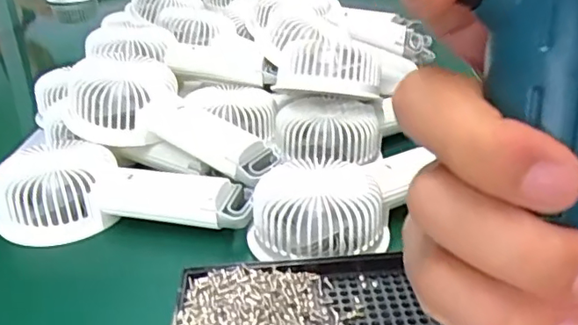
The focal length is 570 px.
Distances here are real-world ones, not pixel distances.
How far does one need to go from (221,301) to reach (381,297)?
0.08m

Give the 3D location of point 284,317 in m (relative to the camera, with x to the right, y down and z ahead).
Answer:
(-0.002, 0.077, 0.285)

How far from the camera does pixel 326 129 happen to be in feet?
1.41

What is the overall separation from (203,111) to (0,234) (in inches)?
6.35

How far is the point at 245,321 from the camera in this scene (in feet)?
0.90

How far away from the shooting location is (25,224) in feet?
1.22

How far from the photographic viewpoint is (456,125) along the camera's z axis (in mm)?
136

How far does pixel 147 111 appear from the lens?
410 millimetres

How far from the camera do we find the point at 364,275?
0.32 meters

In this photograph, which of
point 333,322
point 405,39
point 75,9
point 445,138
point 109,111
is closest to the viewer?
point 445,138

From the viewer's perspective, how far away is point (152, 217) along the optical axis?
37.6 centimetres

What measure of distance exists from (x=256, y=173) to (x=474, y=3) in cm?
26.5

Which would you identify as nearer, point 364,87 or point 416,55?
point 364,87

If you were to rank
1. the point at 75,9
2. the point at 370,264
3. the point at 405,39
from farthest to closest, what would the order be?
the point at 75,9 > the point at 405,39 > the point at 370,264

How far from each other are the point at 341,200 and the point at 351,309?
0.07m

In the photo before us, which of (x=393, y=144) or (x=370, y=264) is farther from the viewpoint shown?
(x=393, y=144)

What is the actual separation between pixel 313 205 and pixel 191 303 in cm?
9.3

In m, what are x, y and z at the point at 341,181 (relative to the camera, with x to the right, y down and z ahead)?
(0.033, 0.012, 0.359)

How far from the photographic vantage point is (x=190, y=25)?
55.7cm

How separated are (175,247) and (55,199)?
8.3cm

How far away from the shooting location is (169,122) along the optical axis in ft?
1.34

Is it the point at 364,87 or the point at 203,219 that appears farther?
the point at 364,87

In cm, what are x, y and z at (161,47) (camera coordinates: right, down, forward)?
(-10.9, -9.7, 48.6)
